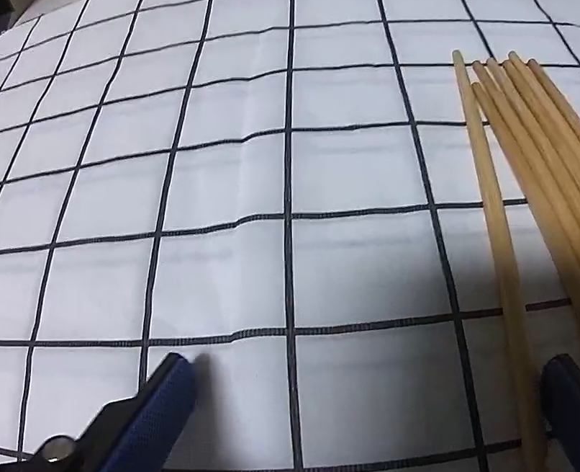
What's the front-to-back distance from point (416, 327) to the checked cloth seen at (224, 202), relative to the camera?
Answer:
About 3 centimeters.
Along the viewing direction, how far away is point (407, 389)?
Answer:
About 11 centimeters.
When you look at this picture and think about how far things are from the camera, which would you say is nearer, point (157, 261) or point (201, 404)?
Answer:
Point (201, 404).
Measure how far point (567, 125) and the checked cloth seen at (224, 202) are from each other.
Answer:
About 13 centimeters.
What's the 3D distance point (416, 327) to point (2, 262)?
Answer:
About 16 centimeters.
What's the range from the camera to point (2, 262)?
Answer:
About 15 centimeters.
